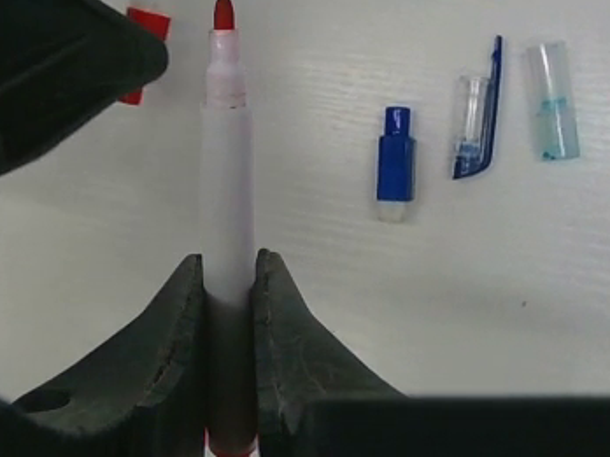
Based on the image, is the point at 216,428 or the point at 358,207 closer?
the point at 216,428

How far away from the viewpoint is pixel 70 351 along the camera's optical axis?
29.1 cm

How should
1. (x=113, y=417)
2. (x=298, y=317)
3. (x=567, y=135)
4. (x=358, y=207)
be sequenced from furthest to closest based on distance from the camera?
(x=358, y=207), (x=567, y=135), (x=298, y=317), (x=113, y=417)

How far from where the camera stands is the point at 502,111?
0.240m

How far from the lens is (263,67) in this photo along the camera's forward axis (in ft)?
0.857

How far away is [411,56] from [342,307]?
3.71 inches

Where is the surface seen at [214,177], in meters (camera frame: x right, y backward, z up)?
(-0.016, -0.122, 0.009)

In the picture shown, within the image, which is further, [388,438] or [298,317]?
[298,317]

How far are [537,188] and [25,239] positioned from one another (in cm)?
20.8

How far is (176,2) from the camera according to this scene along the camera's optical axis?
10.60 inches

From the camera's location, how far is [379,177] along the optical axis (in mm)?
242

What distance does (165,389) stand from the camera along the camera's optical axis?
7.9 cm

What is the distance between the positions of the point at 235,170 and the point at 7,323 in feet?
0.720

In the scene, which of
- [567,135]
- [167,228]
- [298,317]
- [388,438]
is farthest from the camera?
[167,228]

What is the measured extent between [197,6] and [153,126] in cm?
5.1

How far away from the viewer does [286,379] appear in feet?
0.267

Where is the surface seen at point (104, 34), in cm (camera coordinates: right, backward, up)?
(-6.4, -21.2, 6.2)

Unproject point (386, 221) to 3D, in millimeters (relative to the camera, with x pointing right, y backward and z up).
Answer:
(29, -250, 3)

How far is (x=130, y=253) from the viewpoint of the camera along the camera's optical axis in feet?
0.922

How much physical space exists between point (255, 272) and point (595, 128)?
6.05 inches

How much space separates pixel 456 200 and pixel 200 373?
15.4 centimetres

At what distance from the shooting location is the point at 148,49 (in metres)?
0.229

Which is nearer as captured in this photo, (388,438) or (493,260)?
(388,438)
